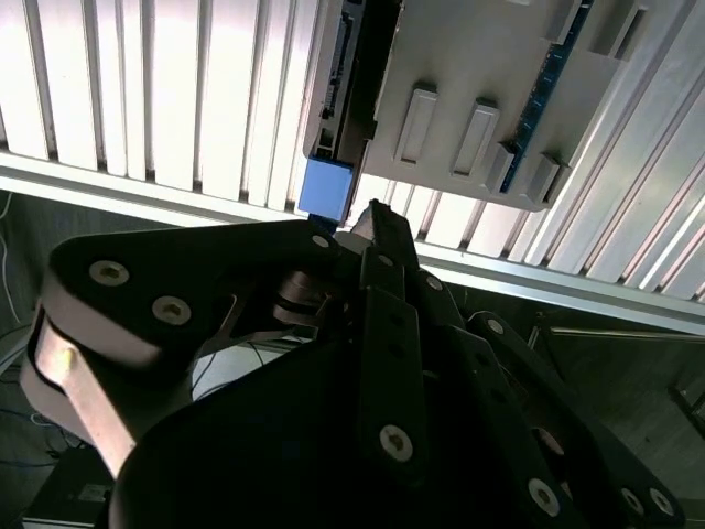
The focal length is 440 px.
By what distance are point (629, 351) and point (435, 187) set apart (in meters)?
1.351

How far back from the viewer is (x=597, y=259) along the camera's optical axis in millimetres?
393

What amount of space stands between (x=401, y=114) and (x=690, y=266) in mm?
304

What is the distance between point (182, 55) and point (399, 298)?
291mm

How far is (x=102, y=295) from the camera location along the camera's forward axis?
2.75 inches

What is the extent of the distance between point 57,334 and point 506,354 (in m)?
0.098

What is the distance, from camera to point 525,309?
1.383 m

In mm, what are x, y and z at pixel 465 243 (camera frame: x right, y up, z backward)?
(103, 17, -393)

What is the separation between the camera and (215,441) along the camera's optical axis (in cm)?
6.0

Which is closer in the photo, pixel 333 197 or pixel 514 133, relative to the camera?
pixel 333 197

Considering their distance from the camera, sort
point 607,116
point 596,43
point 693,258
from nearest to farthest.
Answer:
point 596,43 < point 607,116 < point 693,258

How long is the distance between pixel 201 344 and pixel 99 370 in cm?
1.6

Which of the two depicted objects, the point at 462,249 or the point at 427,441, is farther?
the point at 462,249

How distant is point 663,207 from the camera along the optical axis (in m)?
0.365

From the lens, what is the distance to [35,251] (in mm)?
1343

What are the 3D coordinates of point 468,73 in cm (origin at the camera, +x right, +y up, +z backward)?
(8.3, 13.3, -30.5)

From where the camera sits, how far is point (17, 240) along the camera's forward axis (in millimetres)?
1327

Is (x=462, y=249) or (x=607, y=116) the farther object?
(x=462, y=249)

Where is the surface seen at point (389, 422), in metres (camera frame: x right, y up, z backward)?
(0.006, -0.025, -0.068)

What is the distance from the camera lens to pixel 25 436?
5.715 feet

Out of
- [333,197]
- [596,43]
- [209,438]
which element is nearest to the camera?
[209,438]

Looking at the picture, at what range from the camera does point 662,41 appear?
0.982ft

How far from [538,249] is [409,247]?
0.946ft
